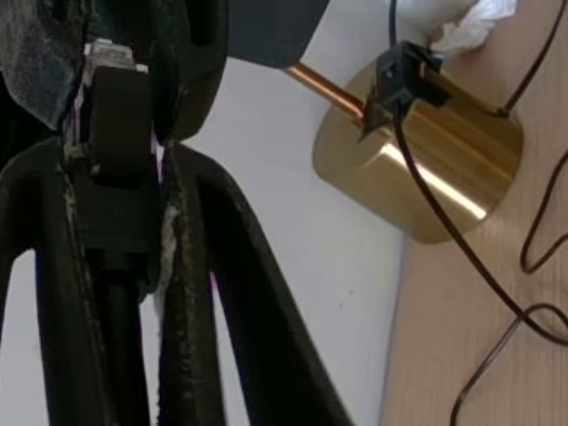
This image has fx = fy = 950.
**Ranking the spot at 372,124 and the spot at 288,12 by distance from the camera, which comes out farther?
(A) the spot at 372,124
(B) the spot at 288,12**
A

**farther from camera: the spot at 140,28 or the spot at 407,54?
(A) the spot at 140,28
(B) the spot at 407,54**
B

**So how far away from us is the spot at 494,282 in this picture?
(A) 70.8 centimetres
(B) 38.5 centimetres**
A

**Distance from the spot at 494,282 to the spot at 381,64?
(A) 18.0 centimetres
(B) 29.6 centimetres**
A

